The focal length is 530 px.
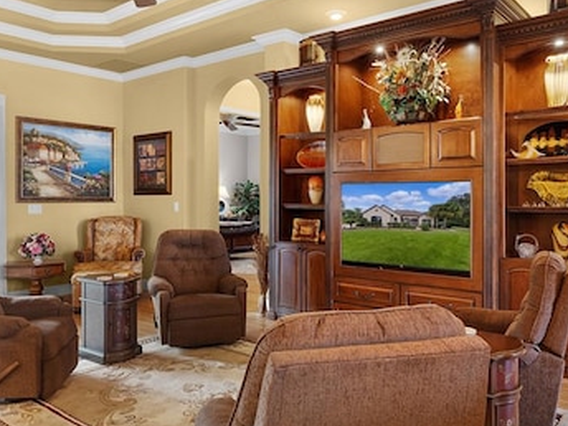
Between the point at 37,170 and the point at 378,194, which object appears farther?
the point at 37,170

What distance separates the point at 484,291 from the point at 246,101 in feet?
22.2

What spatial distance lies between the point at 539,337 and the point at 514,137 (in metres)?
2.14

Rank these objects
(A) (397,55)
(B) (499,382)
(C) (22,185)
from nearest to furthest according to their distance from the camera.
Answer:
1. (B) (499,382)
2. (A) (397,55)
3. (C) (22,185)

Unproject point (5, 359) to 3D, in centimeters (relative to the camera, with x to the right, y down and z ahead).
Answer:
(-178, 93, 336)

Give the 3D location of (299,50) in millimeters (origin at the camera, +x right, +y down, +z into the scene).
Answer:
(163, -1703, 5551)

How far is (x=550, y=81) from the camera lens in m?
4.02

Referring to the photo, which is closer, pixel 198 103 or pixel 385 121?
pixel 385 121

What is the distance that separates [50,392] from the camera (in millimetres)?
3512

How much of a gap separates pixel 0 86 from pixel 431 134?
509 cm

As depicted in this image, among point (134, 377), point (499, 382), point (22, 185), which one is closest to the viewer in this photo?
point (499, 382)

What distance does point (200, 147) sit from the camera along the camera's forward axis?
694 cm

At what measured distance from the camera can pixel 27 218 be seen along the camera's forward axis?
6.60 meters

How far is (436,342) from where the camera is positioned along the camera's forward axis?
153 cm

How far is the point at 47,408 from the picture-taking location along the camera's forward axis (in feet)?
11.0

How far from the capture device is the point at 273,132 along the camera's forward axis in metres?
5.56

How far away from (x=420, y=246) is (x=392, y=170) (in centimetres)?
69

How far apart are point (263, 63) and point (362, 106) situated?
5.35ft

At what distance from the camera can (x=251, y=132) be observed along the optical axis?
1460 centimetres

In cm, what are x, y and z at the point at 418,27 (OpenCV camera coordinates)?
(112, -156, 446)

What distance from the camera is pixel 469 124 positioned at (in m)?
4.20

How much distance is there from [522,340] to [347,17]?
377cm

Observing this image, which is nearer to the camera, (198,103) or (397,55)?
(397,55)
